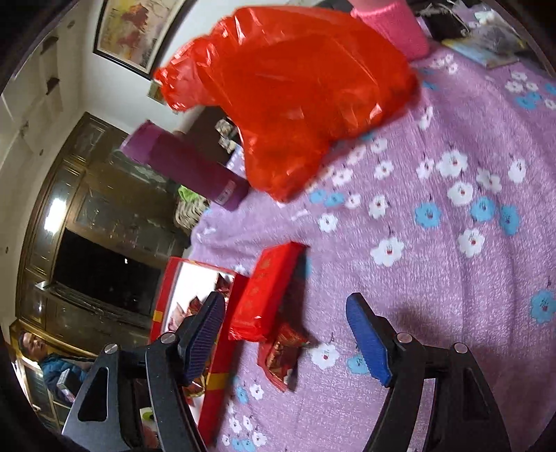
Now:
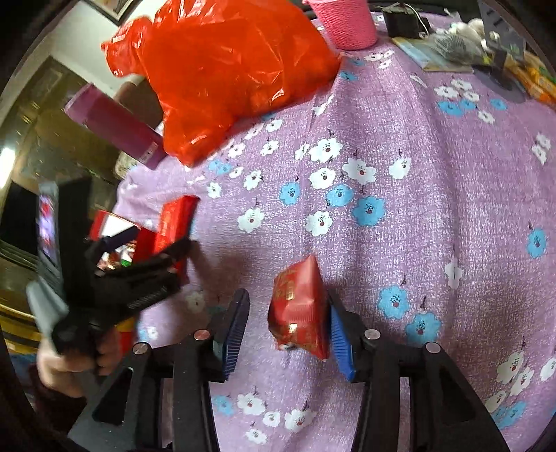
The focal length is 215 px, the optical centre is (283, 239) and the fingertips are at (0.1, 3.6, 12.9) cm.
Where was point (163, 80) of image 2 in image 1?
[239, 106]
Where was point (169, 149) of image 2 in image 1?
[257, 183]
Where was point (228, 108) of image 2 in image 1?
[320, 132]
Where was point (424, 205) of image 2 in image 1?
[550, 202]
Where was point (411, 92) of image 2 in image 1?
[495, 92]
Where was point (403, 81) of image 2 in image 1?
[482, 83]
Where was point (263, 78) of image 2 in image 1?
[354, 96]
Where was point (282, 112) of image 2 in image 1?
[382, 131]
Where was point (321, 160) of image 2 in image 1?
[452, 174]
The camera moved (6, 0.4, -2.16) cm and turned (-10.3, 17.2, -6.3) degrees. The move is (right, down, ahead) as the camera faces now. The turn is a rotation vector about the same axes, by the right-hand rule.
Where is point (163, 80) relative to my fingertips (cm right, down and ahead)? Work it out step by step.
Same point in image 1: (239, 106)
Lens distortion: too large to triangulate
Depth by eye ≈ 15.4 cm
Right of the camera ≈ -12.8 cm
Down from the camera ≈ -17.0 cm
From the fingertips = (right, down, depth) - fingertips = (-12.8, -17.0, 15.4) - (0.1, 3.6, 12.9) = (-12.9, -20.6, 2.5) cm
Between the fingers? no
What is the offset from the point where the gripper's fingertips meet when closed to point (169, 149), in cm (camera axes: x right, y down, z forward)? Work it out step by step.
Same point in image 1: (257, 183)
Lens distortion: too large to triangulate
Depth by eye ≈ 24.0 cm
Right of the camera ≈ -15.4 cm
Down from the camera ≈ -12.2 cm
From the fingertips = (right, down, depth) - fingertips = (-15.4, -12.2, 24.0) - (0.1, 3.6, 12.9) = (-15.5, -15.8, 11.1) cm
Between the fingers? no
